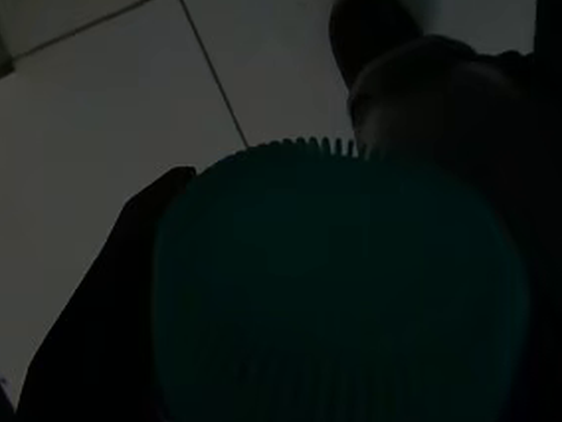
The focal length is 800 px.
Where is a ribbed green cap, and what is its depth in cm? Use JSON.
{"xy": [341, 292], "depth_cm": 7.0}
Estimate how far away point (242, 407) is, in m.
0.065
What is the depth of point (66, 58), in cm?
66.9
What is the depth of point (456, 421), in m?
0.064
